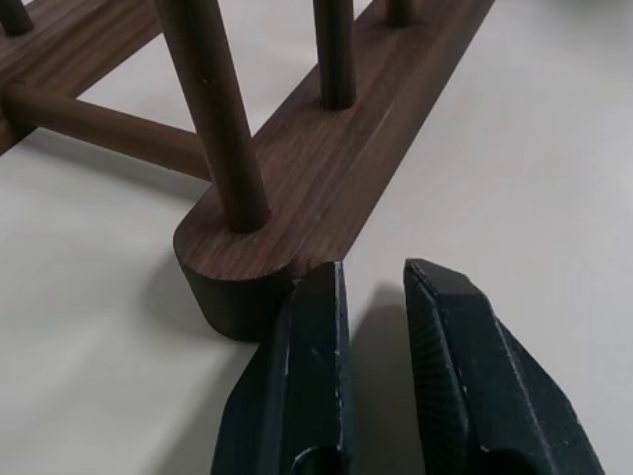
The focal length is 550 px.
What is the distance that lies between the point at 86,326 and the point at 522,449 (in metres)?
0.090

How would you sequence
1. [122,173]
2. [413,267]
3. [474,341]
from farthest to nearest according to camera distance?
[122,173] > [413,267] > [474,341]

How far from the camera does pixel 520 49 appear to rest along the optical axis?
0.172 meters

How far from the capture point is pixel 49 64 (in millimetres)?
166

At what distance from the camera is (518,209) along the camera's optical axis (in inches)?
4.96

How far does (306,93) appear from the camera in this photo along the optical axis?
12.7 cm

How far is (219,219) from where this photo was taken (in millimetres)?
102

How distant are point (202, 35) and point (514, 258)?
79mm

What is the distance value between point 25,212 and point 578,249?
134 mm

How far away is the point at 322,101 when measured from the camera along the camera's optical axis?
122mm

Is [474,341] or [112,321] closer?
[474,341]

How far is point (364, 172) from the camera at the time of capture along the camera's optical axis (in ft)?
0.382

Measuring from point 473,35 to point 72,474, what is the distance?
16.5 centimetres

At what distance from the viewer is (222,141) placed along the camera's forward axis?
0.284 feet

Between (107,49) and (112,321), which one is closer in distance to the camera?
(112,321)

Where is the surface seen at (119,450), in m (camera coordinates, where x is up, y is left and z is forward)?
(-0.038, 0.035, 0.097)

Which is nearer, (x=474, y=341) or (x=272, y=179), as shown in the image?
(x=474, y=341)

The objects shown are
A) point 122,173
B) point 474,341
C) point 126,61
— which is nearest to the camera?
point 474,341

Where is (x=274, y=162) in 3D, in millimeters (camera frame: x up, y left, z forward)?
(15, 8, 112)

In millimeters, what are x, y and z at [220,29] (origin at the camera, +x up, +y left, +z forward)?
(30, 14, 77)

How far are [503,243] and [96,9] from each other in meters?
0.148

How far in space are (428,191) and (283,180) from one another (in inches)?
1.68

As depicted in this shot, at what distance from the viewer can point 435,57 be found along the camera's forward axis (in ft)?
0.465
